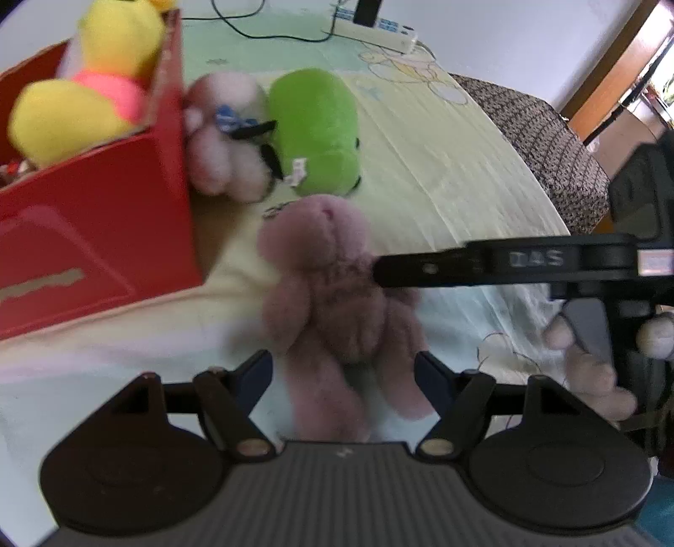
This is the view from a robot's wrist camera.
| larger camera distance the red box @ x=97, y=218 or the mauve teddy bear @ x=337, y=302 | the mauve teddy bear |
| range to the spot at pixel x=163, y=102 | 10.2 centimetres |
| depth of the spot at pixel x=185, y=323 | 18.2 centimetres |
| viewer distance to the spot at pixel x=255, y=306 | 19.9 centimetres |
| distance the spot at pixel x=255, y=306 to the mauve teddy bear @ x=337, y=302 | 6.0 centimetres |
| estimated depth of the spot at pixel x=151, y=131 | 8.6 centimetres |
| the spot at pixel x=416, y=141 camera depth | 31.9 centimetres |
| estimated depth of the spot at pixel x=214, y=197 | 22.7 centimetres |
